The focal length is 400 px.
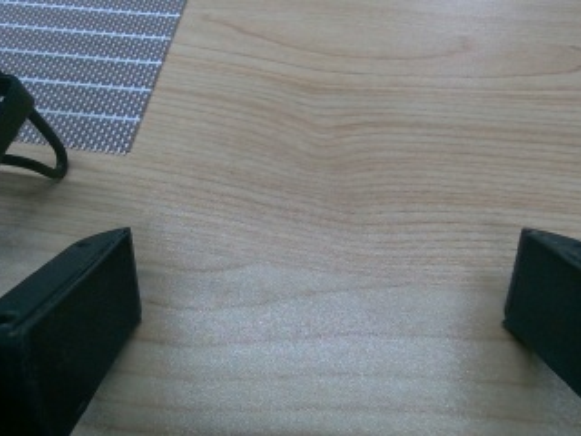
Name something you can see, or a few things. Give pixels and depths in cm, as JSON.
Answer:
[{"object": "grey-and-white striped placemat", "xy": [86, 62], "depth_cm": 13.5}]

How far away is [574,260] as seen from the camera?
0.225 feet

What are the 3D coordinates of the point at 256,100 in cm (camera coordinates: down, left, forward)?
(-3.8, 1.1, 12.9)

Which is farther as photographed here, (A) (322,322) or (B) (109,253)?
(A) (322,322)

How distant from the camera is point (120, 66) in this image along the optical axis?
13.5 cm

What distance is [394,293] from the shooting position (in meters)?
0.100

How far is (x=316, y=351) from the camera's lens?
0.307 ft

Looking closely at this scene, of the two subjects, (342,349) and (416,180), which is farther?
(416,180)

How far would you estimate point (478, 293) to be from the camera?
10.0 cm

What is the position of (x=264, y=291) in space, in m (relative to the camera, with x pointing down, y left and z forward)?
(0.019, 0.007, 0.100)

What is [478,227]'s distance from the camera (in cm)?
10.9

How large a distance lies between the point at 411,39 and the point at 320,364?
0.384ft

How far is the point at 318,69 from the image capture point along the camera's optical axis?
13.5cm

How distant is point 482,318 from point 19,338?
9.6 centimetres

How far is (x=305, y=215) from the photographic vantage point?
4.33 inches

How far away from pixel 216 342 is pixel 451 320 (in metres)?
0.057

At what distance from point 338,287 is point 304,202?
26 millimetres

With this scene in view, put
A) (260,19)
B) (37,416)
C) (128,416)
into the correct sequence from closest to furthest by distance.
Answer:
(37,416)
(128,416)
(260,19)
